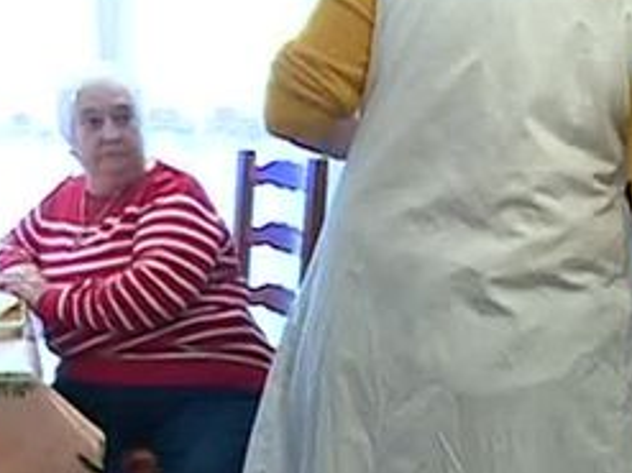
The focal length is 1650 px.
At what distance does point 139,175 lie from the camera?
2.96 m

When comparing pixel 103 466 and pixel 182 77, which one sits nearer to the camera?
pixel 103 466

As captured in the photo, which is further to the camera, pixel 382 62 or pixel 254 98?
pixel 254 98

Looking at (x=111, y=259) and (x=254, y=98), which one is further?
(x=254, y=98)

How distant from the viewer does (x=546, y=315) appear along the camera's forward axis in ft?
5.92

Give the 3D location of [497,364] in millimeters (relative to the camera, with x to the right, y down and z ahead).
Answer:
(195, 137, 1811)

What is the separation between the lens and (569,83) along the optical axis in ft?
5.79

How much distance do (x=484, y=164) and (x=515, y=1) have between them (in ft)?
0.58

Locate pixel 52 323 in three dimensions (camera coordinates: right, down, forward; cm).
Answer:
(-46, 15, 285)

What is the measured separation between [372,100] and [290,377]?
1.27 feet

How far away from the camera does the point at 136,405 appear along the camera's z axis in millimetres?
2876

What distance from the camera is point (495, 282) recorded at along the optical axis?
1.80 meters

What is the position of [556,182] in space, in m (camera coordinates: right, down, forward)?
(0.26, -0.06, 1.79)

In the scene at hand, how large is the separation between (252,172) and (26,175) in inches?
64.5

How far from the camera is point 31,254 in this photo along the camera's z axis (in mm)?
3044

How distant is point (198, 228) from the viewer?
9.31 ft

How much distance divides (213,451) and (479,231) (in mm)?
1098

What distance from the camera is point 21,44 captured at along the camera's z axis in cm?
498

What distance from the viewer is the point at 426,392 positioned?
1849 millimetres

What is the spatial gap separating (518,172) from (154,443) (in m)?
1.28

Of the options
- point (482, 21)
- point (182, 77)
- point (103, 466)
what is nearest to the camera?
point (482, 21)

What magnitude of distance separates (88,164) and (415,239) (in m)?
1.27

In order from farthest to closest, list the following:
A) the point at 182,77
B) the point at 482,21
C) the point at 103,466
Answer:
the point at 182,77
the point at 103,466
the point at 482,21
